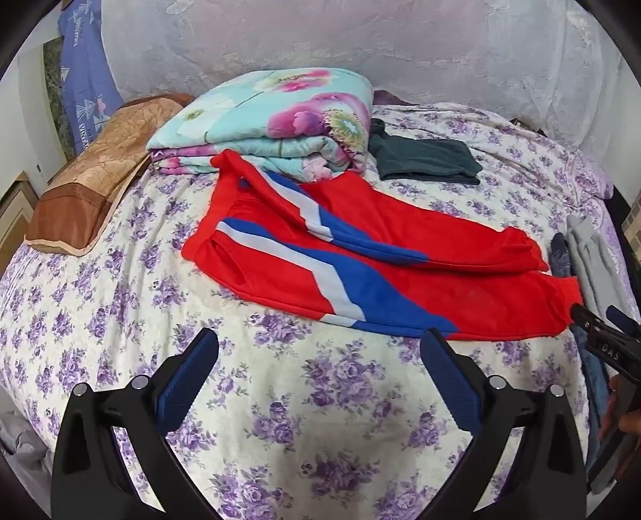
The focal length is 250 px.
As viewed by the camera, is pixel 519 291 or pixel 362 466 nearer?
pixel 362 466

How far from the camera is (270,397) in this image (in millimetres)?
215

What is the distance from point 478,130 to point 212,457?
869mm

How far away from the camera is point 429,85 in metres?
0.534

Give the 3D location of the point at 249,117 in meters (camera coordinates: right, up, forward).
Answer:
(-0.120, 0.256, 0.365)

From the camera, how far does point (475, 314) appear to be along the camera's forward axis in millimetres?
272

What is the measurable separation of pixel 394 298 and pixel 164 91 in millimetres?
936

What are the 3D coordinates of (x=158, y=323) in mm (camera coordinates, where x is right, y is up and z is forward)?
(-196, -73, 250)

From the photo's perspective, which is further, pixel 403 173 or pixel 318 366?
pixel 403 173

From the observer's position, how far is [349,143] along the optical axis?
1.149 ft

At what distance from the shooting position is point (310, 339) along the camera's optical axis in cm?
25.2

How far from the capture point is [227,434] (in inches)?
7.40

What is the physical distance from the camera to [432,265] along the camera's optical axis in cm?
29.3

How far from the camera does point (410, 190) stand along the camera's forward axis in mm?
412

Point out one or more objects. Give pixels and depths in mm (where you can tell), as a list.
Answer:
- folded floral quilt [273,120]: 351 mm
- flowered bedsheet [281,400]: 213 mm
- brown pillow [96,172]
- folded dark green garment [421,160]: 467 mm

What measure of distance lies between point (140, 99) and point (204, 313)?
805 millimetres

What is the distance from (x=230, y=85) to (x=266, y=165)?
1.073 feet

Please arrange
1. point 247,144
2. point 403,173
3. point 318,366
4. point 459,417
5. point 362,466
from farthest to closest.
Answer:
1. point 403,173
2. point 247,144
3. point 318,366
4. point 362,466
5. point 459,417
